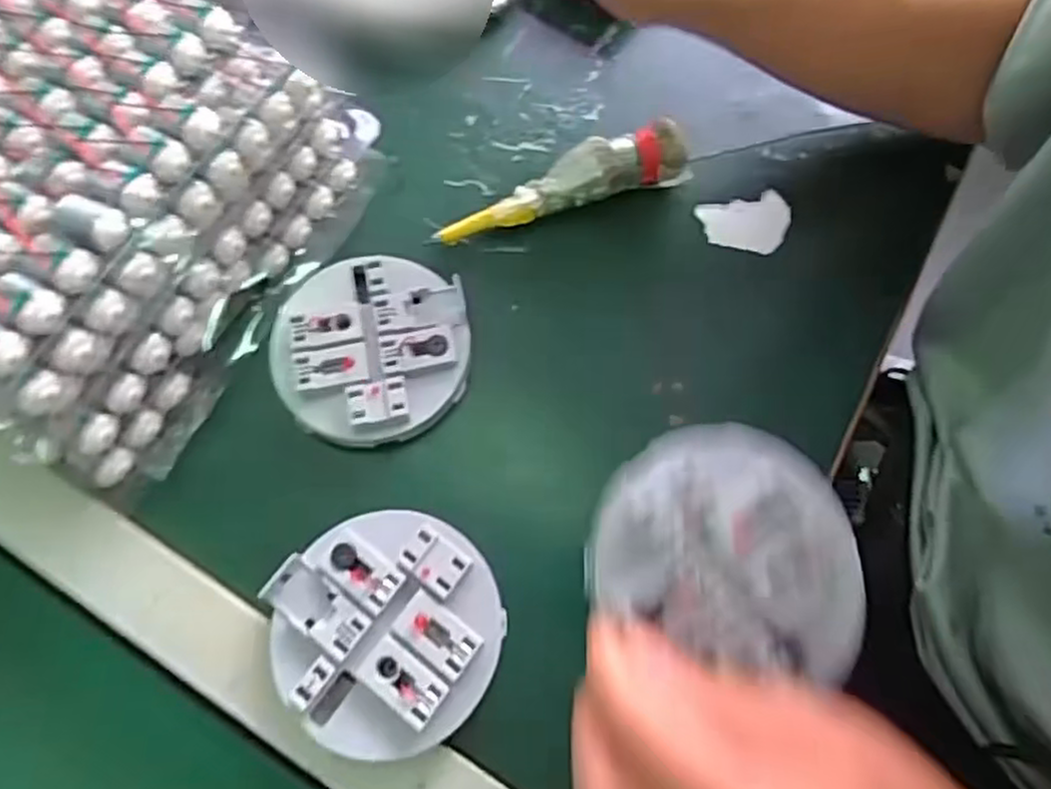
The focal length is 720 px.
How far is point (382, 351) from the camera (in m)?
0.373
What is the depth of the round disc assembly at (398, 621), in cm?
32.6
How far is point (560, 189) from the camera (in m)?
0.399
